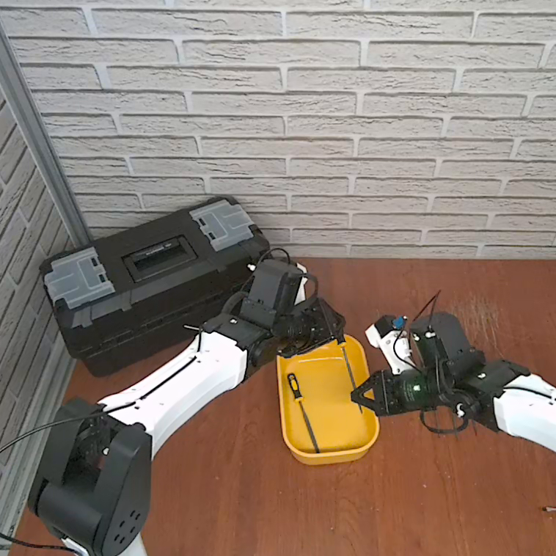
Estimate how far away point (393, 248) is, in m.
1.249
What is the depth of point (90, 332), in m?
0.910
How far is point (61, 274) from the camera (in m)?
0.956
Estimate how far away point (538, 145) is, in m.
1.048
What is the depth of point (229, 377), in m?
0.615
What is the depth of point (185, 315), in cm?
100.0
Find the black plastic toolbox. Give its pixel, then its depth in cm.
(139, 297), 94.1 cm
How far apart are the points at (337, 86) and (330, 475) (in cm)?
68.7
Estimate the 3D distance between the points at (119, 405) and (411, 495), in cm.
56.5
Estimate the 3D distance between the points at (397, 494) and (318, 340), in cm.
31.0
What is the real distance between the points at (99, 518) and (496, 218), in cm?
100.7
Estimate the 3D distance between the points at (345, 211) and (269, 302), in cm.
54.3
